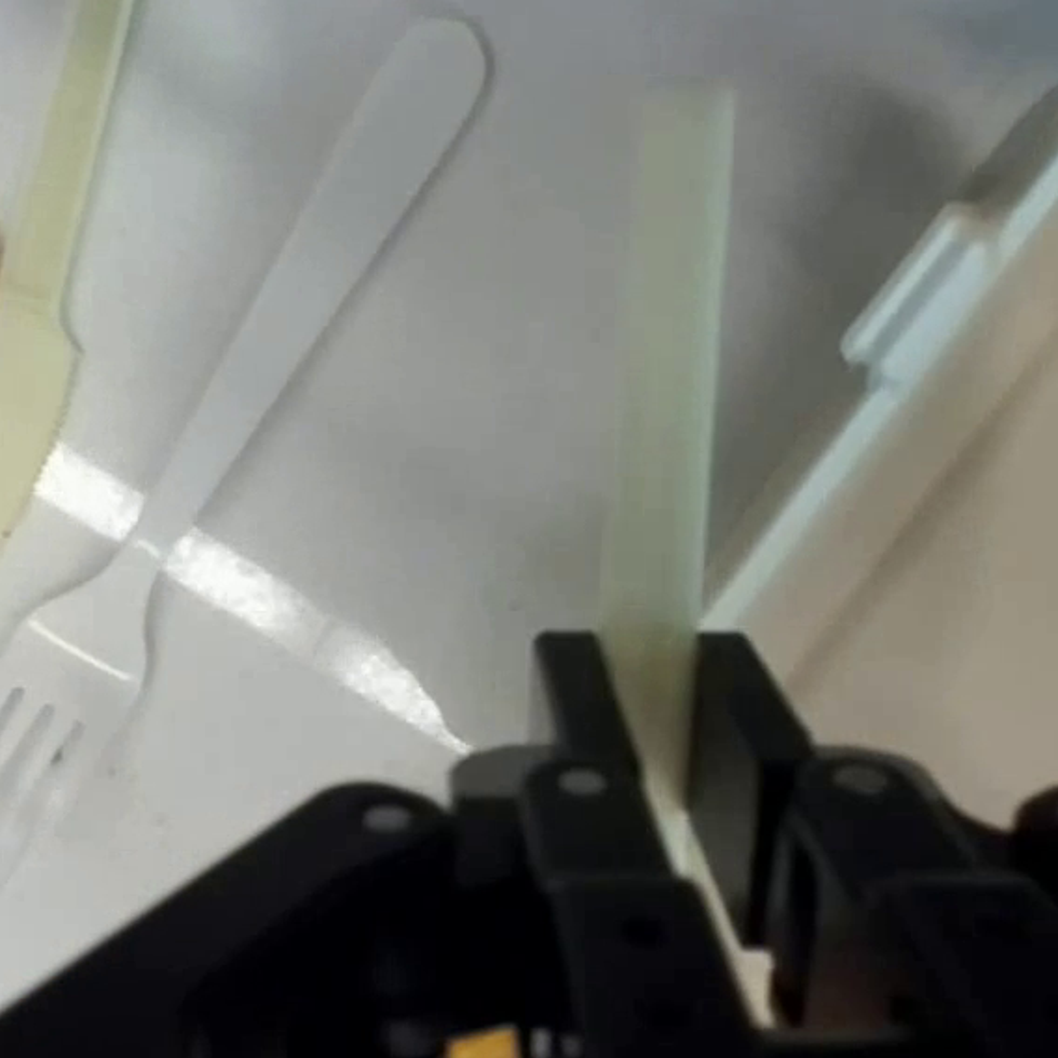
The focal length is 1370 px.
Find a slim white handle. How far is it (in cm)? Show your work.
Pixel: (414, 114)
Edges: (147, 549), (466, 24)
Size in the image = √((466 - 147)² + (549 - 24)²) = 614 px
Physical size ≈ 11.0 cm
Depth = focal length · physical size / size in the image = 1370 · 11.0 / 614 = 24.5 cm
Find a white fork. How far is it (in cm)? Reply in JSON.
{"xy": [49, 714], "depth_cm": 26.8}
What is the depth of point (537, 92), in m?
0.24
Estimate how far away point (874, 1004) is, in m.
0.10
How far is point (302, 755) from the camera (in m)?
0.27
